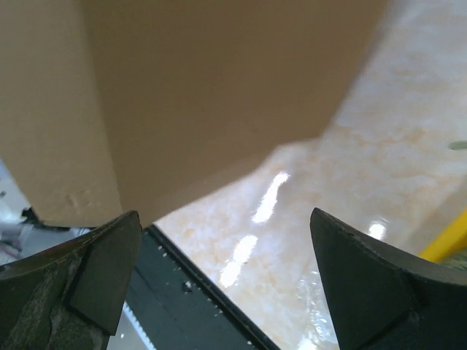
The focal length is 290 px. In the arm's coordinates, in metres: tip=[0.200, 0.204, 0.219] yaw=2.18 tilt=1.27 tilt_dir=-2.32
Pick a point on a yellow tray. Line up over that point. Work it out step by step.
Yellow tray: at (451, 240)
Where the gripper would land: (333, 247)
Error right in the picture ≈ 0.099 m
Error up in the picture ≈ -0.010 m (measured in the arm's xy plane; from this camera angle, the point appears above the landing spot)
Picture right, in the arm's axes = (cos(yaw), sin(yaw)) = (cos(2.18), sin(2.18)) = (-0.572, 0.820)
Picture up, in the arm's axes = (-sin(yaw), cos(yaw)) = (-0.820, -0.572)
Move = error right * picture right + error up * picture up = 0.099 * (-0.572, 0.820) + (-0.010) * (-0.820, -0.572) = (-0.048, 0.087) m
Goal = tip + move = (0.200, 0.204) + (-0.048, 0.087) = (0.152, 0.291) m
Distance to move = sqrt((-0.048)^2 + 0.087^2) = 0.099 m
Lined up before the move (within 0.02 m)? 0.099 >= 0.02, so no
